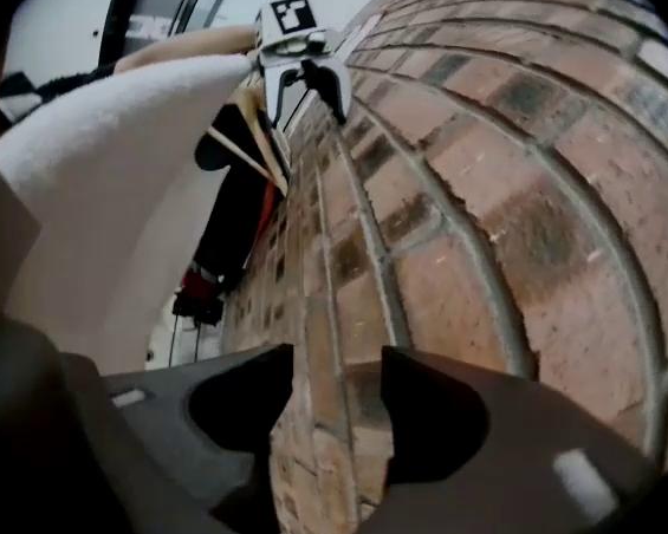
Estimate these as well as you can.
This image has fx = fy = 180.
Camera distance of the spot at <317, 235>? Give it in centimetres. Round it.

25 cm.

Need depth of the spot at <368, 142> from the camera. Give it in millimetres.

197 mm.

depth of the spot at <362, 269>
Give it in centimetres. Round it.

16 cm.

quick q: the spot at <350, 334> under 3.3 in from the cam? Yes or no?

No.

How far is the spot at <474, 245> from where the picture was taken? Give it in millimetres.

87 mm.

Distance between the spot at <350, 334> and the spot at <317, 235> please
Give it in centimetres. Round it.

14 cm.

